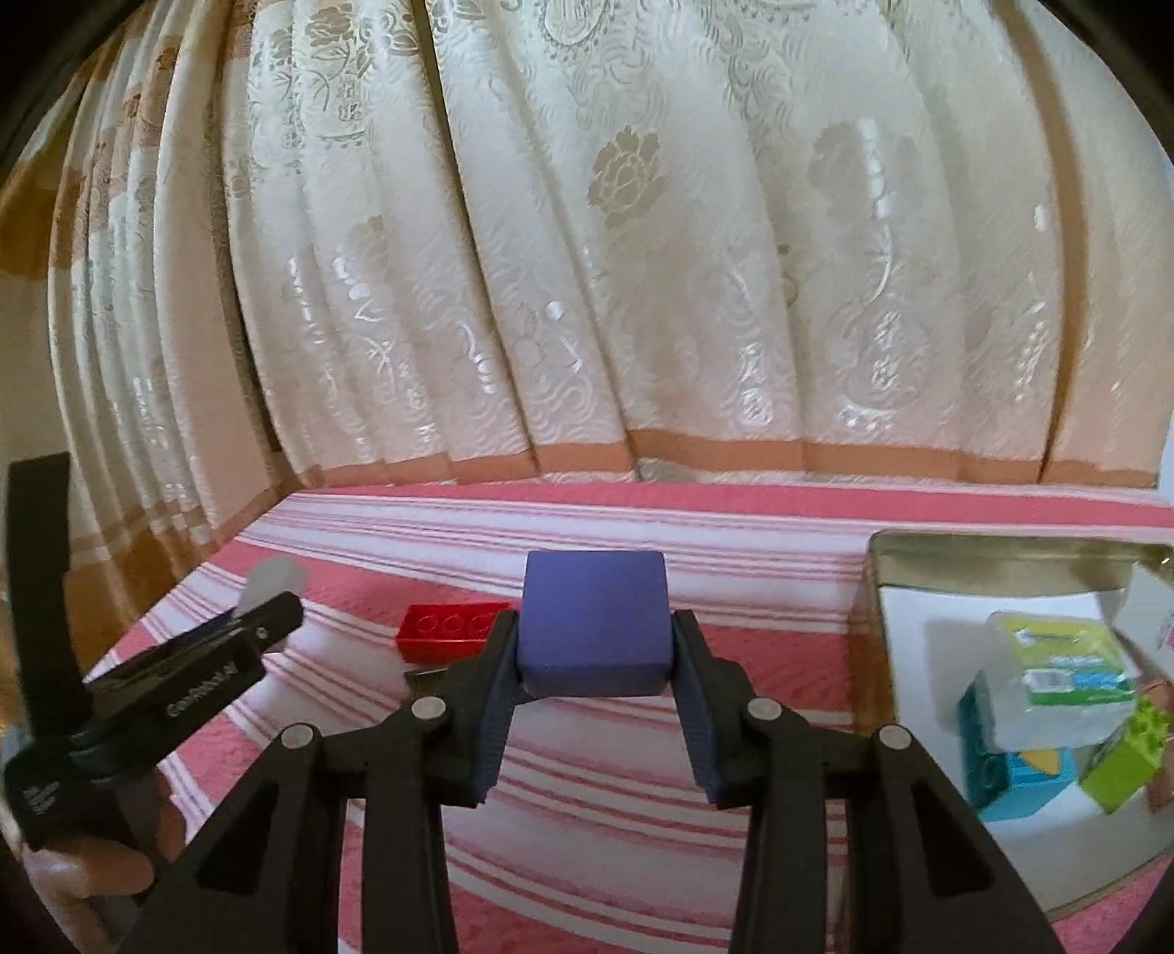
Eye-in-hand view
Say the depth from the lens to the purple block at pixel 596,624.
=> 10.9 cm
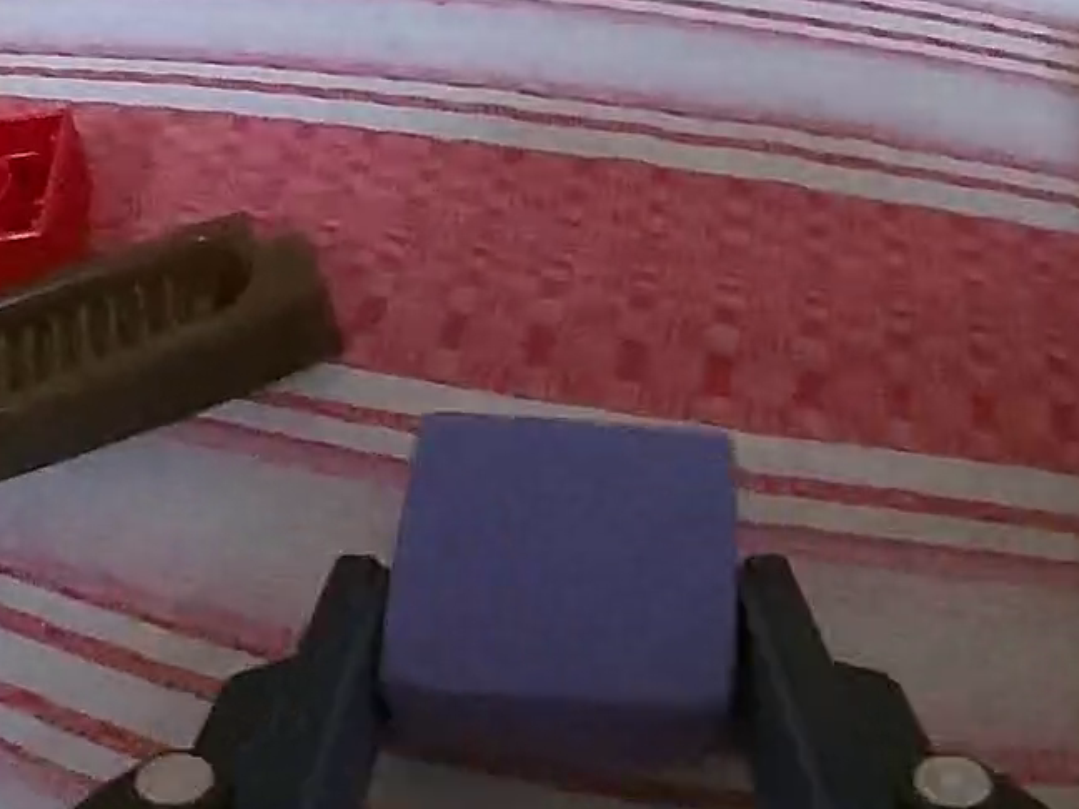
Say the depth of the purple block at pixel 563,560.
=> 11.1 cm
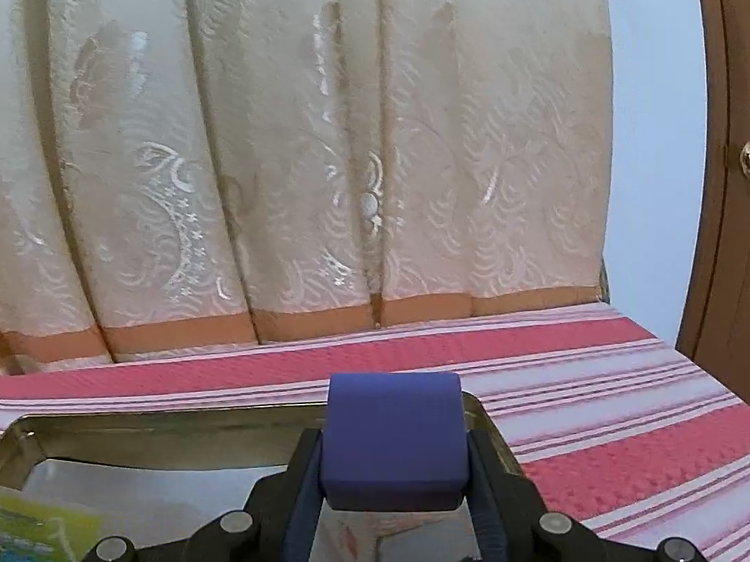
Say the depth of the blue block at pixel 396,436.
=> 11.1 cm
